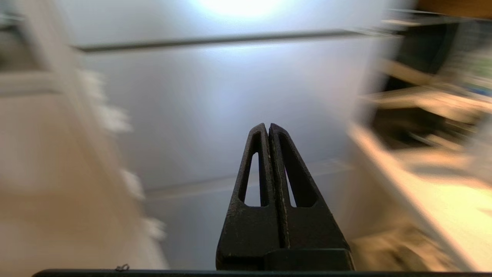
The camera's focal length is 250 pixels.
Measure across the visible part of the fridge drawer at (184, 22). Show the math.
Real span ≈ 53.8 cm
Edge pixels: (64, 22), (379, 22)
Span in the image = 379 - 64 = 315 px
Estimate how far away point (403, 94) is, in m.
0.892
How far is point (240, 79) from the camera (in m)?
0.494
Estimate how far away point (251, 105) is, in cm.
54.0
